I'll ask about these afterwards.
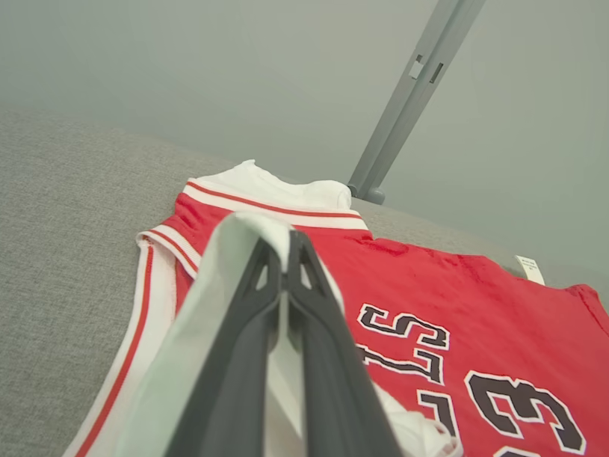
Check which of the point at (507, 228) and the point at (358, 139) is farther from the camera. The point at (507, 228).
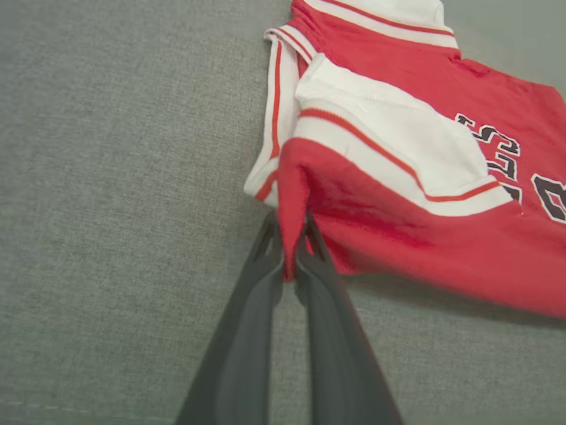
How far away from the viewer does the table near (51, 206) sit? About 12.1 cm.
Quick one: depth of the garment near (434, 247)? About 14.3 cm.
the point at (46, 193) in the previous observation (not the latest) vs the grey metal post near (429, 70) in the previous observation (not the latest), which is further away The grey metal post near (429, 70) in the previous observation (not the latest).
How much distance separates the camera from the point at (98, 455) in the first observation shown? About 13.5 cm.
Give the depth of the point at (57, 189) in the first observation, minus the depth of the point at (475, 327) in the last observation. 7.5 cm.
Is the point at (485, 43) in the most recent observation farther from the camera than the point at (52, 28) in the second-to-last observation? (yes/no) No.
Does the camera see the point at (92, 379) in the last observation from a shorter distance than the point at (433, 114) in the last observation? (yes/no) Yes.
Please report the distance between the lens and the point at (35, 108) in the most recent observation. About 13.3 cm.
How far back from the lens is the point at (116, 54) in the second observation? About 15.7 cm.
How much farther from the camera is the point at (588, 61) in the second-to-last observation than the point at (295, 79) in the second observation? 47.0 cm.
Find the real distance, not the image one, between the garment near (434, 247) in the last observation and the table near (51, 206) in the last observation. About 17.8 cm.
